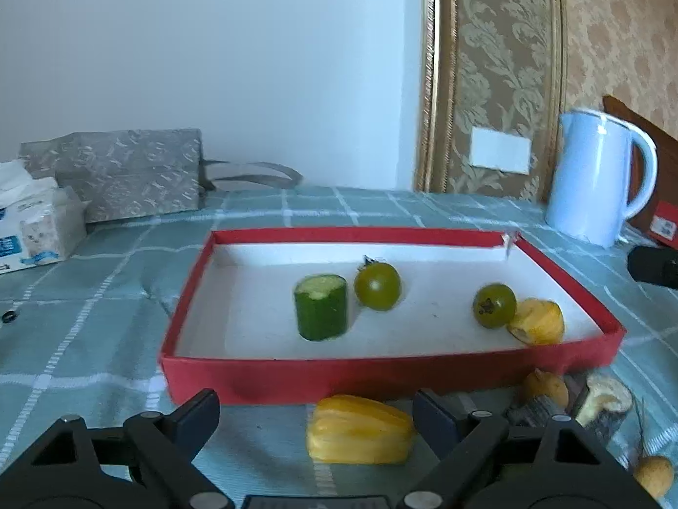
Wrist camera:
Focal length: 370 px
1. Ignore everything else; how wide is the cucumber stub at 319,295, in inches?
Width-wise, the cucumber stub at 319,295 comes in at 1.3 inches.
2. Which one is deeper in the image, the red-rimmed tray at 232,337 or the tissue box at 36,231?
Comparing the red-rimmed tray at 232,337 and the tissue box at 36,231, the more distant object is the tissue box.
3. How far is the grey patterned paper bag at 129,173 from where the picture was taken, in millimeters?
Looking through the camera, the grey patterned paper bag at 129,173 is about 435 millimeters away.
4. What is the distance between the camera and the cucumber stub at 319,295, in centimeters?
The cucumber stub at 319,295 appears at a camera distance of 21.7 centimeters.
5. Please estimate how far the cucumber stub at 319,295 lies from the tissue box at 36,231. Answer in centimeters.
The segment joining the cucumber stub at 319,295 and the tissue box at 36,231 has a length of 33.8 centimeters.
